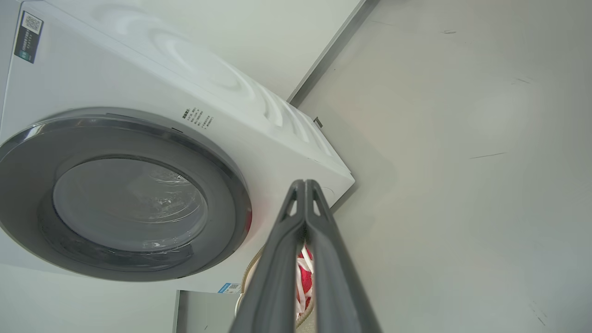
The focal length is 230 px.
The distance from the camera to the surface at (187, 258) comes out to fifty-one centimetres.
